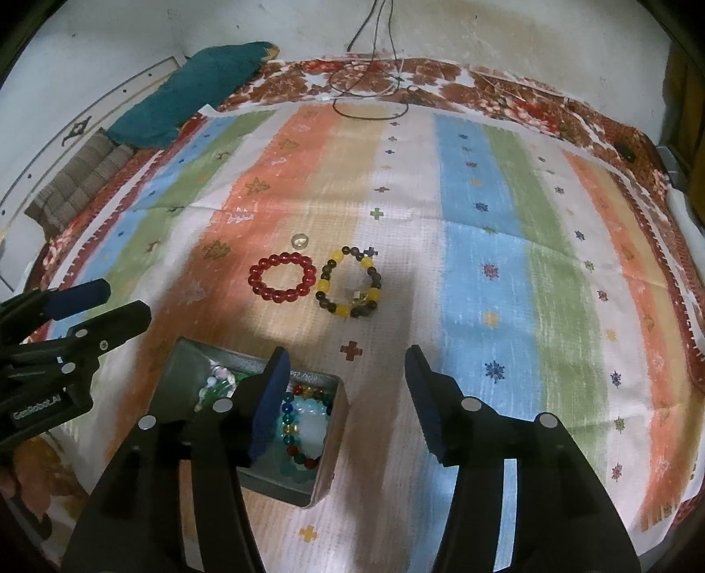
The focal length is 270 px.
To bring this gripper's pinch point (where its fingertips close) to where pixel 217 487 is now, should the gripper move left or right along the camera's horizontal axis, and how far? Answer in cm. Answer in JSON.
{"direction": "left", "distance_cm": 3.2}

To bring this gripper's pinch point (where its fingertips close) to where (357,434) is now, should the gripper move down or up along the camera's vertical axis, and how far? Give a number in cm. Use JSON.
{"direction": "down", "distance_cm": 8.6}

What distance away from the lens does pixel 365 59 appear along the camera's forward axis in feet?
2.241

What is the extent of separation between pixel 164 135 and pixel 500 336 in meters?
0.900

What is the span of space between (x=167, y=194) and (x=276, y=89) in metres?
0.514

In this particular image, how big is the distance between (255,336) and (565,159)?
2.401 feet

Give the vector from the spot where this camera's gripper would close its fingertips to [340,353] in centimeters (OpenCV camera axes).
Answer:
(-1.1, 2.4, 11.9)

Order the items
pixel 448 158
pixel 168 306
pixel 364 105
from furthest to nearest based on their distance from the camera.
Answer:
pixel 364 105
pixel 448 158
pixel 168 306

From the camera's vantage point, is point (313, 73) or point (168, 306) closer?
point (168, 306)

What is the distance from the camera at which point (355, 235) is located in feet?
1.059

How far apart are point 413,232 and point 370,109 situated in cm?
41.0

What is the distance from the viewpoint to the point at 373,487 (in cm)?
17.4

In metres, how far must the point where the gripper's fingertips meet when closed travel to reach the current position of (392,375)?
0.115

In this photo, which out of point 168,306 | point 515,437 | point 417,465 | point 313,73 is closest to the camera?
point 515,437

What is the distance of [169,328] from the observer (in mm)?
254

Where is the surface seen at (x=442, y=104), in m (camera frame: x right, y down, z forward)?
(0.236, -0.477, 0.558)

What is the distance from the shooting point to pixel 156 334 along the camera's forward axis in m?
0.248

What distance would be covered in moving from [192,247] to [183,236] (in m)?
0.037

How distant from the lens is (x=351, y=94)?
23.21 inches

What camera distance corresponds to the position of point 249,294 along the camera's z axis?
0.284 m

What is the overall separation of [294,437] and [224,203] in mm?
339

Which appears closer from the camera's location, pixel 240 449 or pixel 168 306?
pixel 240 449

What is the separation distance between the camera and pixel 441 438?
67 millimetres

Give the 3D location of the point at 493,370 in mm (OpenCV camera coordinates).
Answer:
(134, 77, 223)

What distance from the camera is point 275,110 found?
56.6 centimetres

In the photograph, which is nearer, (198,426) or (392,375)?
(198,426)

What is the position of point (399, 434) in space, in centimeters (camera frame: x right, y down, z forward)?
(3.9, 11.7, 19.3)
